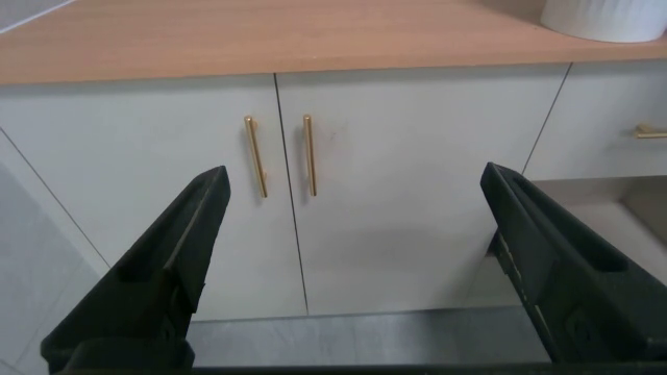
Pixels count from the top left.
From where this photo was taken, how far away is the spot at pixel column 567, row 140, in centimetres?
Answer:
About 53.2 centimetres
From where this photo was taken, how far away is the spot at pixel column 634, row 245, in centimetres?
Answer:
About 72.6 centimetres
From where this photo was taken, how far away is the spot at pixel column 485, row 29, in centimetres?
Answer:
About 50.1 centimetres
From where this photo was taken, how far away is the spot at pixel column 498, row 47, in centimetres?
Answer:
About 43.5 centimetres
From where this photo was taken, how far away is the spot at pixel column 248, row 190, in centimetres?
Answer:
About 56.4 centimetres
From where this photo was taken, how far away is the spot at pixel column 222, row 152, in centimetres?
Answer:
About 50.9 centimetres
